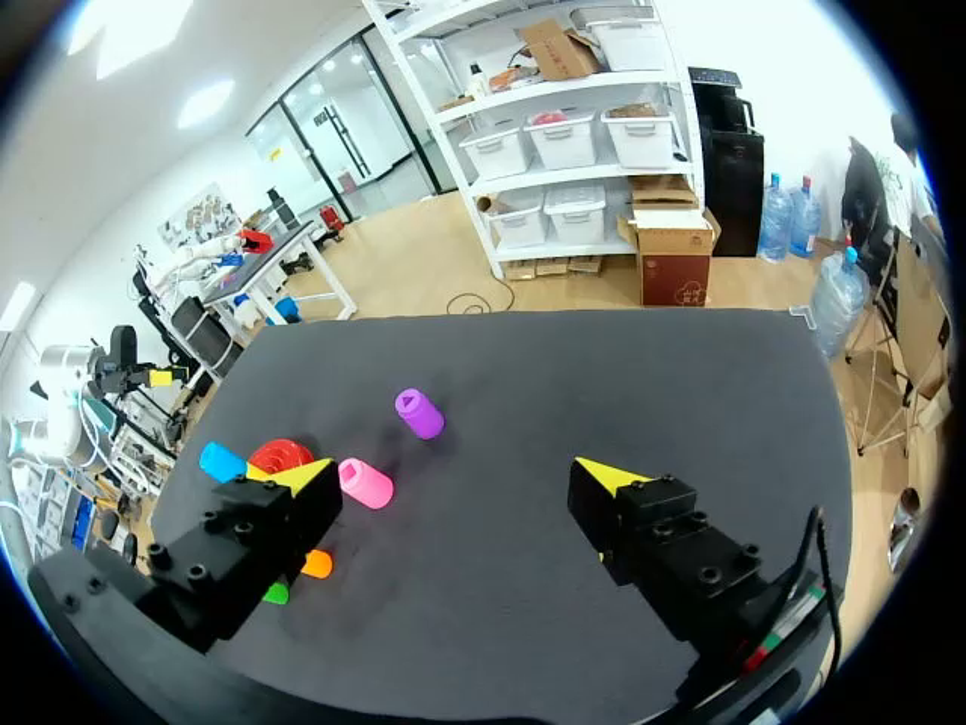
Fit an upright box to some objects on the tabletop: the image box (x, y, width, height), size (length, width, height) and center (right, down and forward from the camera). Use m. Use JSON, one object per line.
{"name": "purple cylinder", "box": [395, 388, 50, 52], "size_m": [0.032, 0.029, 0.052], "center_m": [-0.063, 0.058, 0.335]}

